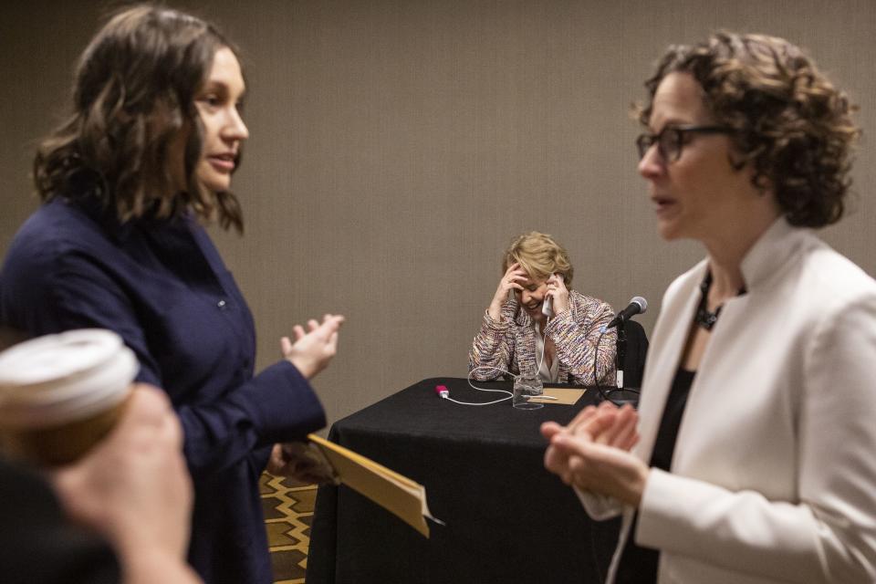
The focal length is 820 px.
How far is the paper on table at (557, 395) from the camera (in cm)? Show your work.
Edges: (531, 397), (579, 399)
Real span across the view ≈ 20.7 cm
Span in pixels = √((579 − 531)² + (399 − 397)²) = 48 px
Distance = focal length × real span ÷ span in pixels = 820 × 20.7 ÷ 48 = 353.6 cm
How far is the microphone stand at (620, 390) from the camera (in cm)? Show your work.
Edges: (622, 321), (621, 406)
Real span across the view ≈ 36.6 cm
Span in pixels = √((622 − 621)² + (406 − 321)²) = 85 px
Distance = focal length × real span ÷ span in pixels = 820 × 36.6 ÷ 85 = 353.1 cm
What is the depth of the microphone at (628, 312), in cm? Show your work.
Edges: (606, 326), (648, 304)
Real span across the view ≈ 19.4 cm
Span in pixels = √((648 − 606)² + (326 − 304)²) = 47 px
Distance = focal length × real span ÷ span in pixels = 820 × 19.4 ÷ 47 = 338.5 cm
